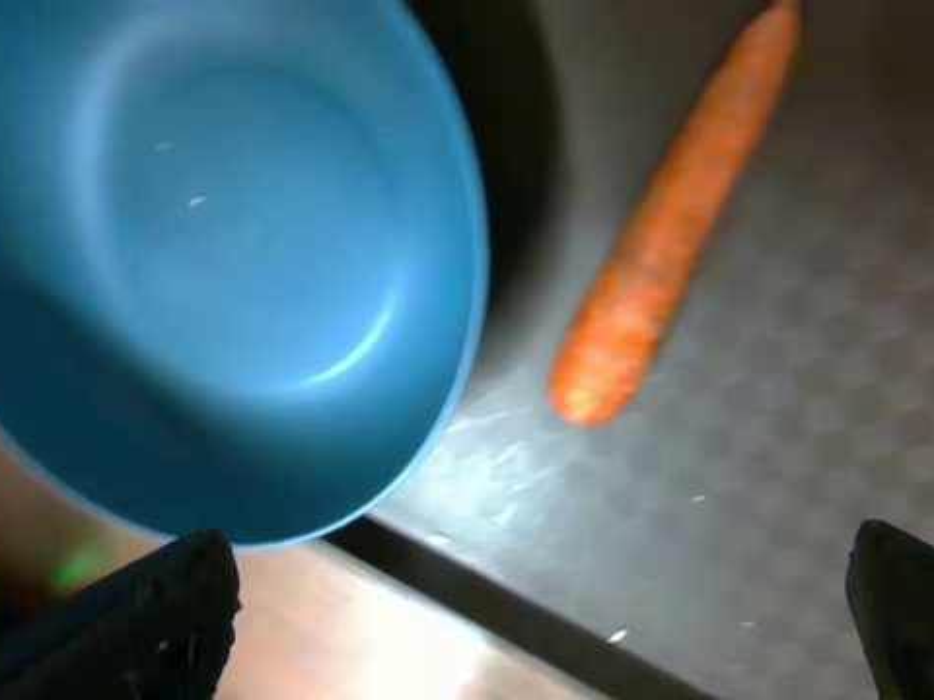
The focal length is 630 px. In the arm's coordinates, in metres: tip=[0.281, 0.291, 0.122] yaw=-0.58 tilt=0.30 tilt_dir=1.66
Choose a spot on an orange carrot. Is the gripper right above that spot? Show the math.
Orange carrot: pixel (643, 280)
Spot straight below the gripper: (591, 396)
Error right in the image ≈ 0.013 m
Error up in the image ≈ 0.036 m
Image right, in the arm's axes = (cos(yaw), sin(yaw)) = (cos(-0.58), sin(-0.58)) = (0.836, -0.548)
Image up, in the arm's axes = (-sin(yaw), cos(yaw)) = (0.548, 0.836)
Move = error right * image right + error up * image up = 0.013 * (0.836, -0.548) + 0.036 * (0.548, 0.836) = (0.031, 0.023) m
New position = tip + move = (0.281, 0.291) + (0.031, 0.023) = (0.312, 0.314) m
Length of the move = sqrt(0.031^2 + 0.023^2) = 0.039 m
Lined up (within 0.02 m)? 0.039 >= 0.02, so no
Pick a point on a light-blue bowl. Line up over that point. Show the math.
Light-blue bowl: pixel (197, 216)
Spot straight below the gripper: (591, 396)
Error right in the image ≈ -0.150 m
Error up in the image ≈ 0.054 m
Image right, in the arm's axes = (cos(yaw), sin(yaw)) = (cos(-0.58), sin(-0.58)) = (0.836, -0.548)
Image up, in the arm's axes = (-sin(yaw), cos(yaw)) = (0.548, 0.836)
Move = error right * image right + error up * image up = -0.150 * (0.836, -0.548) + 0.054 * (0.548, 0.836) = (-0.096, 0.127) m
New position = tip + move = (0.281, 0.291) + (-0.096, 0.127) = (0.185, 0.418) m
Length of the move = sqrt((-0.096)^2 + 0.127^2) = 0.159 m
Lined up to begin with (within 0.02 m)? 0.159 >= 0.02, so no
